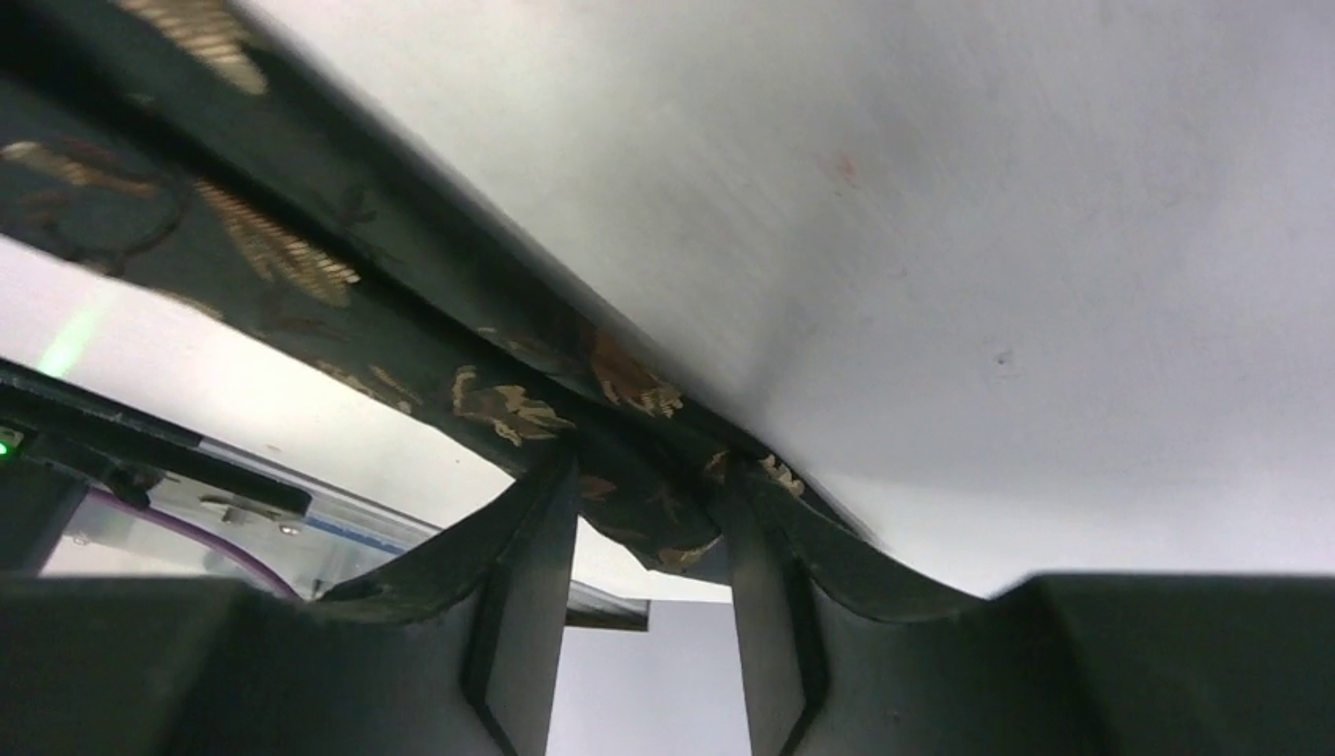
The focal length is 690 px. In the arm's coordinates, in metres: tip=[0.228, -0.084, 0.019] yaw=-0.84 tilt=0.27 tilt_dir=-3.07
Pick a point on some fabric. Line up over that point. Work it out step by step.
Fabric: pixel (207, 180)
Where the gripper would land: (648, 460)
Error right in the picture ≈ -0.054 m
Error up in the picture ≈ 0.078 m
Picture right, in the arm's axes = (cos(yaw), sin(yaw)) = (cos(-0.84), sin(-0.84)) = (0.667, -0.745)
Picture up, in the arm's axes = (-sin(yaw), cos(yaw)) = (0.745, 0.667)
Move = error right · picture right + error up · picture up = -0.054 · (0.667, -0.745) + 0.078 · (0.745, 0.667) = (0.022, 0.092) m
Goal = tip + move = (0.228, -0.084) + (0.022, 0.092) = (0.250, 0.008) m
Distance to move = √(0.022² + 0.092²) = 0.095 m
Lined up before the move (within 0.02 m)? 0.095 ≥ 0.02, so no
